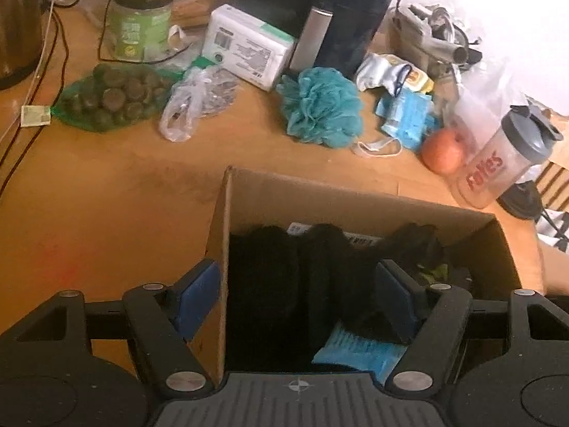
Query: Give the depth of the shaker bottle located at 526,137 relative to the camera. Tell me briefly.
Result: 18.2in.
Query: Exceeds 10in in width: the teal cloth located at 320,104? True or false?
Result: false
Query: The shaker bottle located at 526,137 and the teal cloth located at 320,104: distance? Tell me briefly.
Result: I'd say 11.6in.
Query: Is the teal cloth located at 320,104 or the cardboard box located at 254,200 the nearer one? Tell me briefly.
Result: I'd say the cardboard box.
